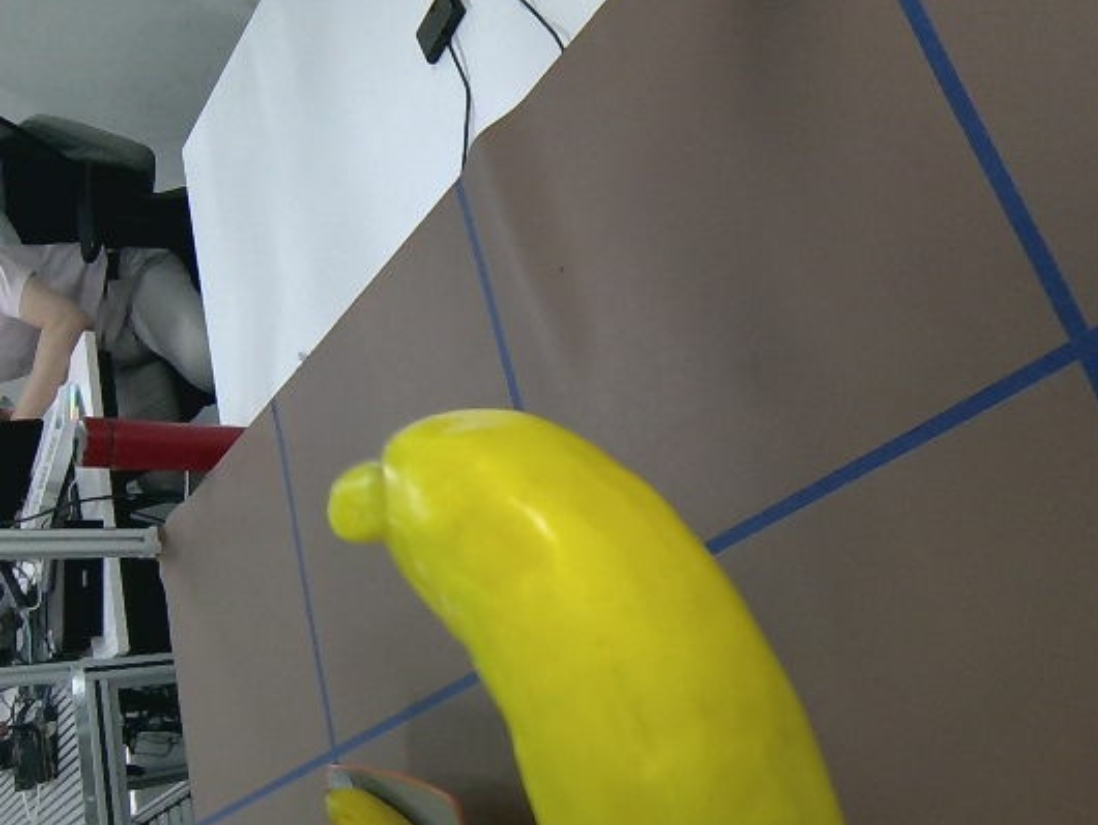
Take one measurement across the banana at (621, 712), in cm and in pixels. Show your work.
Physical span ≈ 4.1 cm
Edge pixels: (520, 770), (762, 634)
Apparent span = √((762 − 520)² + (770 − 634)²) = 278 px
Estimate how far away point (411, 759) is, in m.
0.86
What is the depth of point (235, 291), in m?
1.44
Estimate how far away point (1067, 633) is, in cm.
45.1
